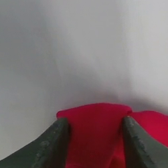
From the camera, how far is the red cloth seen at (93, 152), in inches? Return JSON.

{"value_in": 5.9}

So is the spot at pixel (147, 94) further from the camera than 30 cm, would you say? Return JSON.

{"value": false}

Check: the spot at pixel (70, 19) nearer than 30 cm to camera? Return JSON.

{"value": true}

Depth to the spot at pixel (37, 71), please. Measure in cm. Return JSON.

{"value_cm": 16.0}

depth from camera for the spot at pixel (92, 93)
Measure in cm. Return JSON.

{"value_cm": 16.6}

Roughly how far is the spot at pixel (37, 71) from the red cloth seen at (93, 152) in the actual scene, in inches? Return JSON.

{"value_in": 2.3}

